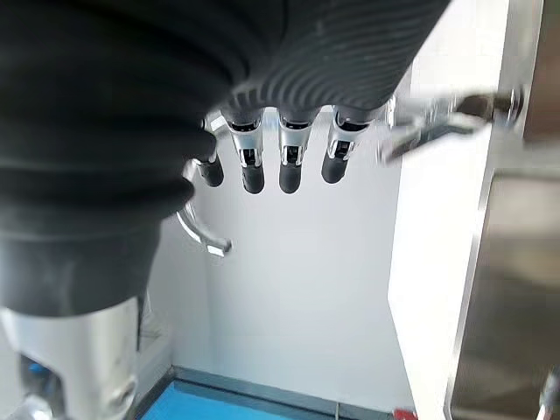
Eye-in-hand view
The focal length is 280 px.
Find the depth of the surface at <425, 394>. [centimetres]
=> Close to 54.7cm.
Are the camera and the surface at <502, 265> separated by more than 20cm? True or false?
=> true
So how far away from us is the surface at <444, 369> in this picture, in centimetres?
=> 46.6cm.
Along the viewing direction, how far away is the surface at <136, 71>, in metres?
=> 0.047m.
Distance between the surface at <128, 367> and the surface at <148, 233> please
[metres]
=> Straight line: 0.036m.
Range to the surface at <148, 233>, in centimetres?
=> Close to 6.0cm.
